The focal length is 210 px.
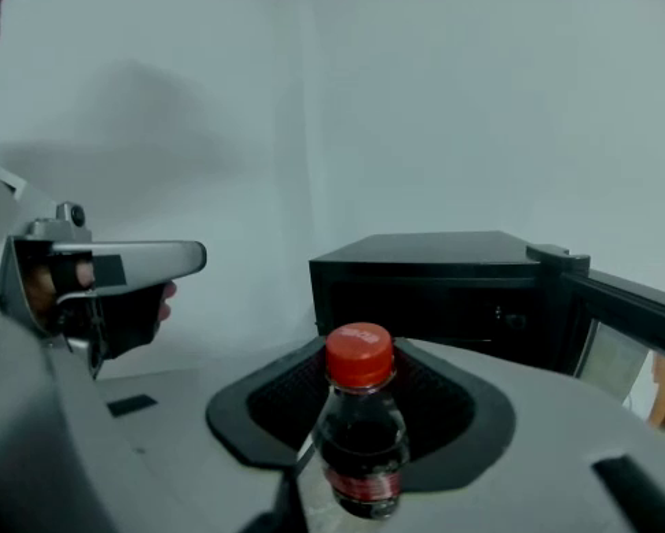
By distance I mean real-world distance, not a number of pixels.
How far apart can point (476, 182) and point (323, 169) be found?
473 mm

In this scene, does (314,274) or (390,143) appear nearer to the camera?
(314,274)

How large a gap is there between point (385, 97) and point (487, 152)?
35.2 cm

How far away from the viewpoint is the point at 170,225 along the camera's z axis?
42.0 cm

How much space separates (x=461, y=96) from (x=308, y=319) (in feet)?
2.877

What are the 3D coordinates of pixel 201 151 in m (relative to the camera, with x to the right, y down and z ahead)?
(-0.353, -0.288, 0.455)

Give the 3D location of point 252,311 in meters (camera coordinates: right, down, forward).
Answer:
(-0.252, 0.144, 0.642)

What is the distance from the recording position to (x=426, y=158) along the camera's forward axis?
1.627 feet

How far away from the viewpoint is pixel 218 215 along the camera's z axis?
20.78 inches

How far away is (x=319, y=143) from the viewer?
2.023 feet

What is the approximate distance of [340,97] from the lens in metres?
0.554

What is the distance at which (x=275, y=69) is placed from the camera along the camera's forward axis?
589mm

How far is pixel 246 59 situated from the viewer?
49.0cm

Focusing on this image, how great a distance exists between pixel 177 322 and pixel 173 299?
2.21 inches

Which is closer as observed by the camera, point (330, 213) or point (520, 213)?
point (520, 213)

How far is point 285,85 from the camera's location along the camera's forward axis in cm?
59.4

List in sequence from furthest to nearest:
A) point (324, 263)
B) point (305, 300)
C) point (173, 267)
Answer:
point (305, 300)
point (324, 263)
point (173, 267)

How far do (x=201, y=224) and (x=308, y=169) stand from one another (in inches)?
14.43

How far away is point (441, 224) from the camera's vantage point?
522 mm

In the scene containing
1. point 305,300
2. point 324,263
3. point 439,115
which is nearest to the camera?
point 324,263

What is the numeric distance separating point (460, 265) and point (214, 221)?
57.1cm

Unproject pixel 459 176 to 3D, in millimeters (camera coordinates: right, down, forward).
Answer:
(347, -246, 470)

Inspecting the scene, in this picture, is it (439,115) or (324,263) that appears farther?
(439,115)
